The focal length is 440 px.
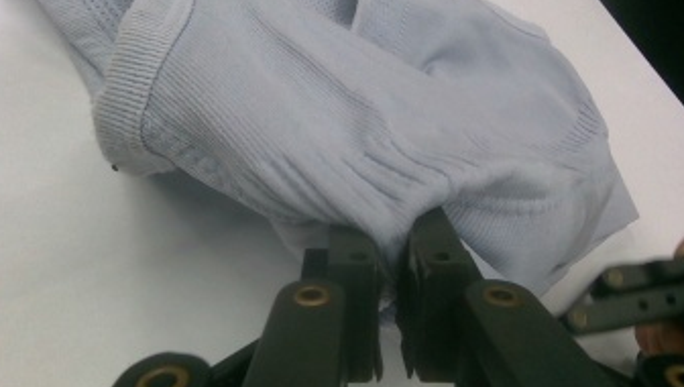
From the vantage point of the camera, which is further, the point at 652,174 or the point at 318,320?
the point at 652,174

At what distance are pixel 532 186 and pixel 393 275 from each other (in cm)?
6.3

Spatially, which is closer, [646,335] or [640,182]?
[646,335]

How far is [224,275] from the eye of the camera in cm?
17.4

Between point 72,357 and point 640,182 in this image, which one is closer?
point 72,357

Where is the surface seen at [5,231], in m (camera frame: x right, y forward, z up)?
(-0.114, 0.147, -0.013)

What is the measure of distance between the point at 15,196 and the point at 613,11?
568mm

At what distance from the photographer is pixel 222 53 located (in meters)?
0.099

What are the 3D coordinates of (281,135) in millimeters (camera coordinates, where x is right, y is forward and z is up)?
(-13, 97, 13)

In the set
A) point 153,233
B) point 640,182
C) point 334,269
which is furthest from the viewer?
point 640,182

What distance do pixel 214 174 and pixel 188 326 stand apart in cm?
8.0

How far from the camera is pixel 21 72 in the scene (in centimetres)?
17.0

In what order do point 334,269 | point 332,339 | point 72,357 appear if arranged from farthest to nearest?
point 72,357, point 334,269, point 332,339

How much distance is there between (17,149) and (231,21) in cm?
10.9

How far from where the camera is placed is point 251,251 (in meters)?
0.183

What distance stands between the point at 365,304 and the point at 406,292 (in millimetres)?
13

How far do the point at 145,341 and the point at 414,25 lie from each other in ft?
0.608

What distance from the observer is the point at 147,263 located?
16.3cm

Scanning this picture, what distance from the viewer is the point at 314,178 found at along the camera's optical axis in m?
0.095

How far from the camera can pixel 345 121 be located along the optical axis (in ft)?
0.345

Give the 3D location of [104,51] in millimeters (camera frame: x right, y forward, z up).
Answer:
(-97, 180, 58)

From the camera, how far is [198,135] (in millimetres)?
98

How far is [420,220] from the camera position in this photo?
0.316 ft
